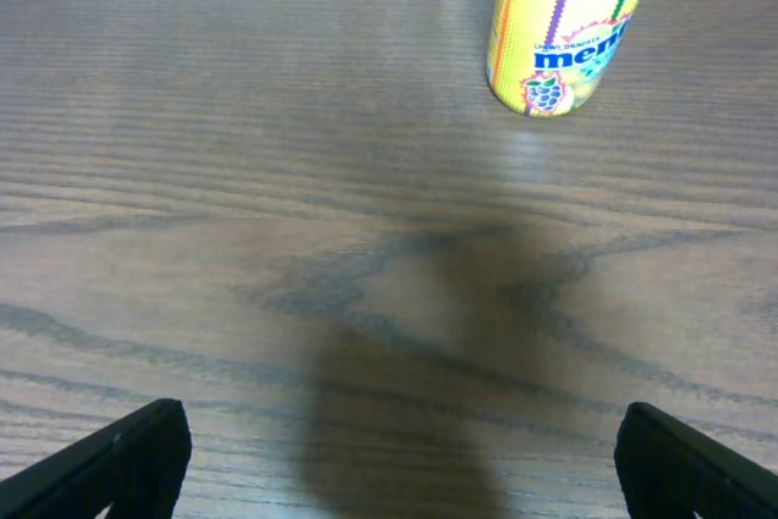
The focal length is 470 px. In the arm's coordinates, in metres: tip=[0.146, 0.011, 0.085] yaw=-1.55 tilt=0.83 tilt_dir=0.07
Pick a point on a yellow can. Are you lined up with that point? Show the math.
Yellow can: at (556, 36)
Where the gripper would land if lowered straight down: (408, 432)
Error right in the image: about 0.062 m
Error up in the image: about 0.147 m
Image right, in the arm's axes = (cos(yaw), sin(yaw)) = (cos(-1.55), sin(-1.55)) = (0.021, -1.000)
Image up, in the arm's axes = (-sin(yaw), cos(yaw)) = (1.000, 0.021)
Move = error right * image right + error up * image up = 0.062 * (0.021, -1.000) + 0.147 * (1.000, 0.021) = (0.148, -0.059) m
Goal = tip + move = (0.146, 0.011) + (0.148, -0.059) = (0.294, -0.048) m
Distance to move = sqrt(0.148^2 + (-0.059)^2) = 0.159 m
Lined up (within 0.02 m)? 0.159 >= 0.02, so no
